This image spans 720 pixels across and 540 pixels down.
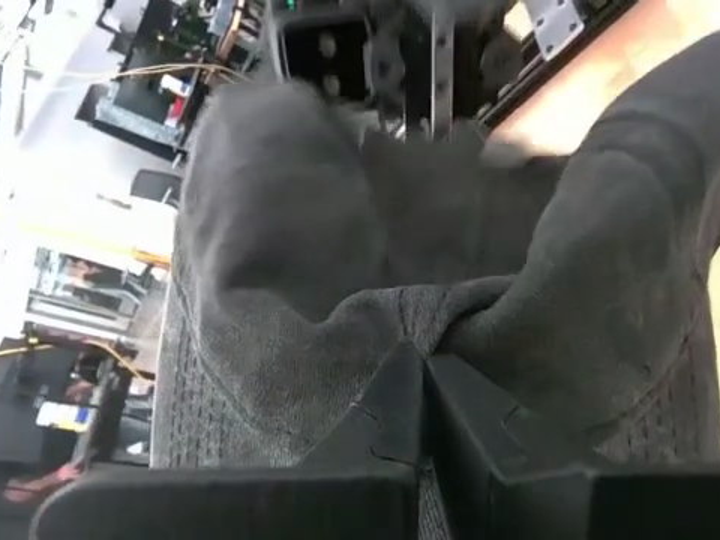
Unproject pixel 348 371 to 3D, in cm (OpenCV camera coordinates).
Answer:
(-0.3, 2.3, 11.2)

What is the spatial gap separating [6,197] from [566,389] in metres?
5.334

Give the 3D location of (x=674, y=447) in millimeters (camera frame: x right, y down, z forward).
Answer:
(77, 44, 117)

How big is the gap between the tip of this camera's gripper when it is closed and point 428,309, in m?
0.012

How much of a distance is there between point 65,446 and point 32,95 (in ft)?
11.246

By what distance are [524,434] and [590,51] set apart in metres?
0.579

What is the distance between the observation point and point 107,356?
2661mm

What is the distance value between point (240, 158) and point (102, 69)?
5.336 m

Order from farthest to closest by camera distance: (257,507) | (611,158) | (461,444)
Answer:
(611,158) > (461,444) > (257,507)

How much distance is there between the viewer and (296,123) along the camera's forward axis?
0.490ft

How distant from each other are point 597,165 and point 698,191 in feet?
0.091

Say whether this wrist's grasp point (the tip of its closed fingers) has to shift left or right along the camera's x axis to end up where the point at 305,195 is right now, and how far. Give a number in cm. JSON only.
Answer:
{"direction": "left", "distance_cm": 2.7}

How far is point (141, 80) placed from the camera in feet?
15.225

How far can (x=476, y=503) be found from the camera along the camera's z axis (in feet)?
0.215

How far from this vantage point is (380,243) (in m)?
0.141

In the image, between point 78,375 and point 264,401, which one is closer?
point 264,401

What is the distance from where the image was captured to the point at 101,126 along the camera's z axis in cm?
458.7

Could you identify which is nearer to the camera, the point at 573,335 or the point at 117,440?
the point at 573,335

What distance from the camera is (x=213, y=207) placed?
0.443ft

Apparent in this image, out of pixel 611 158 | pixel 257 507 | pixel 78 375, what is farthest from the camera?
pixel 78 375

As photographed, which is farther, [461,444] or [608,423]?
[608,423]

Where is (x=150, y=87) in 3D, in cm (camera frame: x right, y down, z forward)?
(-200.9, -174.8, 468.0)

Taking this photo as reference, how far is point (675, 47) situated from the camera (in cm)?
43.5

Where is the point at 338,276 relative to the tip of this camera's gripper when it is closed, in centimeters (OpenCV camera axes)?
(-1.8, -1.8, 2.3)

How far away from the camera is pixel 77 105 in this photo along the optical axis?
4.494 meters

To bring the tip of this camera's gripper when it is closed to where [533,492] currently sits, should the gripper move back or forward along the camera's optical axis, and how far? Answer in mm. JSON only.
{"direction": "back", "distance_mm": 62}

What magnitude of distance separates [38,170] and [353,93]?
16.890ft
